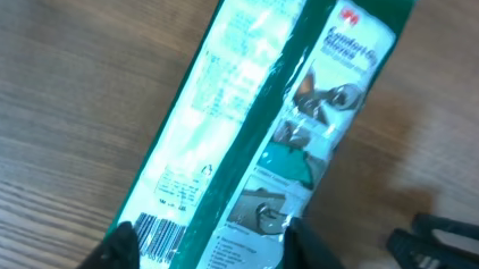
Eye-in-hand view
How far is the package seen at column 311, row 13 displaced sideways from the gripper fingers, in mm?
70 millimeters right
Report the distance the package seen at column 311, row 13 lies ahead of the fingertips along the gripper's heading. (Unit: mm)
Approx. 194 millimeters
